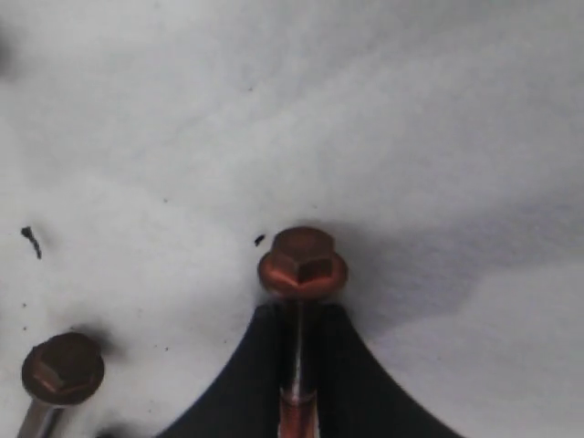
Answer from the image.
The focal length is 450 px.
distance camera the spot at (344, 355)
3.3 in.
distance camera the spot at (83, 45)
3.8 in.
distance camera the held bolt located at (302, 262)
3.8 in.
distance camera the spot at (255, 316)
4.0 in.
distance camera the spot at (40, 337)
5.1 in.
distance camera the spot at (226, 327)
4.7 in.
